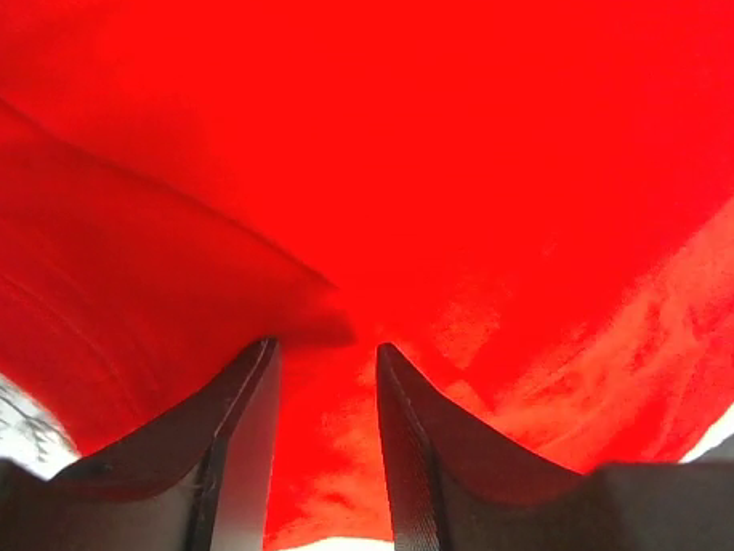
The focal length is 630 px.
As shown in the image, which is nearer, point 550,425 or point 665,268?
point 665,268

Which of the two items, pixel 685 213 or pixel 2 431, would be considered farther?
pixel 685 213

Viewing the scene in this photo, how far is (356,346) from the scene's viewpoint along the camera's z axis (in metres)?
0.162

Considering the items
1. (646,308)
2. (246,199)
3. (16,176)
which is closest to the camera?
(16,176)

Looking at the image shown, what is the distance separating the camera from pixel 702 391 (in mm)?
294

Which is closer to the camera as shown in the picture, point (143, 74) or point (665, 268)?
point (143, 74)

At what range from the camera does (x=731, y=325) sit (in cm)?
27.0

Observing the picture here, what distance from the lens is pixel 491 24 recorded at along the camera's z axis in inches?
4.84

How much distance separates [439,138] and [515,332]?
7.8 centimetres

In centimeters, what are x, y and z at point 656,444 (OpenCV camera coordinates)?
(13.2, 7.7, 29.3)

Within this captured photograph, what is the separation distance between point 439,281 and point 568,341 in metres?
0.067

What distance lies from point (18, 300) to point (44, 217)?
1.6cm

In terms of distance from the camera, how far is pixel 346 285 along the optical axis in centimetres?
14.7

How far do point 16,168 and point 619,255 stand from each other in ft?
0.535

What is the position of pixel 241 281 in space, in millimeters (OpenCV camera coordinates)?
(-27, 1, 134)

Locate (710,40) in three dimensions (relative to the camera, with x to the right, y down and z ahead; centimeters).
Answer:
(8.2, -5.6, 15.4)

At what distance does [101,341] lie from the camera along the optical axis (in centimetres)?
12.3

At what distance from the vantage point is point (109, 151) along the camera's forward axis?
0.343 feet

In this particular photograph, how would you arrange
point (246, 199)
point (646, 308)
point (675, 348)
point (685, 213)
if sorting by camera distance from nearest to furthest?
point (246, 199) < point (685, 213) < point (646, 308) < point (675, 348)

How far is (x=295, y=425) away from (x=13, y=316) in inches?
3.29

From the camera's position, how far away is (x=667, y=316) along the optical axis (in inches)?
9.14

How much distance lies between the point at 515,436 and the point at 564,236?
8.6 centimetres

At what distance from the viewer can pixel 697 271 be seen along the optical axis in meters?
0.223
